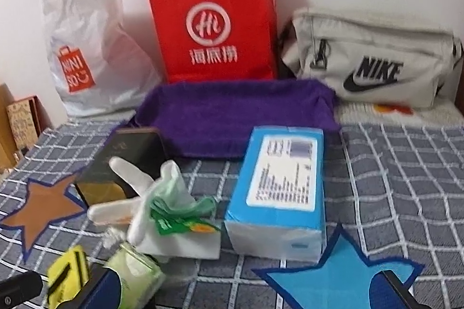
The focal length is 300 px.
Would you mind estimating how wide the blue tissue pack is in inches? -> 3.4
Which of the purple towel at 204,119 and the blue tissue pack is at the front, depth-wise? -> blue tissue pack
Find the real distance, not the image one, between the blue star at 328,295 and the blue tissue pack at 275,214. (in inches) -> 3.6
